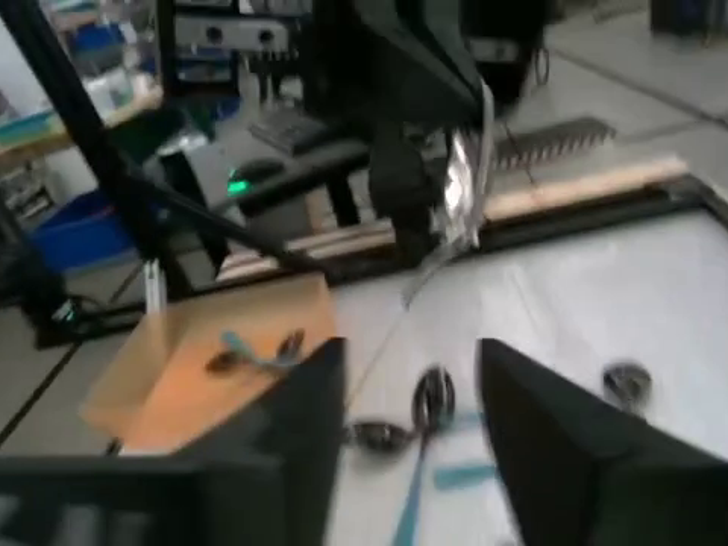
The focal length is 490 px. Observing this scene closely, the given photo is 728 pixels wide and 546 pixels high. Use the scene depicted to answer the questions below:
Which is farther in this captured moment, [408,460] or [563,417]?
[408,460]

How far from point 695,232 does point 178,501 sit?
693 mm

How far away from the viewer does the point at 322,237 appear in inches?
32.44

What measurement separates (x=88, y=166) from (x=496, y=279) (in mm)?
537

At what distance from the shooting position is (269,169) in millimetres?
1009

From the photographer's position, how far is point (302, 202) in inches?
40.96

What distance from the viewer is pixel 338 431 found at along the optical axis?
0.285ft

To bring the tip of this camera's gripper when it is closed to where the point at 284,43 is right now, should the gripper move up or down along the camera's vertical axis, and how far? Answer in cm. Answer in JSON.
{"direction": "up", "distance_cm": 11.3}

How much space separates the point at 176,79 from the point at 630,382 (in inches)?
16.53

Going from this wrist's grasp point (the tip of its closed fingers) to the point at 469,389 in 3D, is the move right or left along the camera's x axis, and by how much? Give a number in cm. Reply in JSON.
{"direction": "right", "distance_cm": 9.3}

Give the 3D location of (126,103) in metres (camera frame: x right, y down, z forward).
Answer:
(-1.106, -0.788, 2.287)

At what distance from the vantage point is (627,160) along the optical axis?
8.261ft

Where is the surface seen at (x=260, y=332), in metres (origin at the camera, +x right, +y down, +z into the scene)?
(-0.137, 0.079, 0.654)

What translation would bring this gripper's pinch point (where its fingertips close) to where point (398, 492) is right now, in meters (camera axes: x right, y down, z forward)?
(0.018, 0.163, 0.299)

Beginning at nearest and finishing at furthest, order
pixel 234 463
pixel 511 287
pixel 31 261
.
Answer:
pixel 234 463 → pixel 511 287 → pixel 31 261

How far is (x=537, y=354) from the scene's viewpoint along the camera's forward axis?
1.628 feet

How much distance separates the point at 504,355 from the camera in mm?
93

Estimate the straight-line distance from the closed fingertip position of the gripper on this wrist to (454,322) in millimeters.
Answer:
477

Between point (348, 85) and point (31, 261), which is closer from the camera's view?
point (348, 85)

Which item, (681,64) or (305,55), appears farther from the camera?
(681,64)

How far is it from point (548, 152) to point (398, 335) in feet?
8.50

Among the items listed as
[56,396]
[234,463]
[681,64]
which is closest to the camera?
[234,463]

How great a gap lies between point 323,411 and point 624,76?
169.74 inches

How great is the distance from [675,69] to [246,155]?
359.0 centimetres

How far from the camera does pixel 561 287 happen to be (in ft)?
1.89

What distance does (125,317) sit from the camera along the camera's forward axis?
2.556 ft

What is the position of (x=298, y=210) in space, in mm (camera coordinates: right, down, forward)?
(-139, -132, 1042)
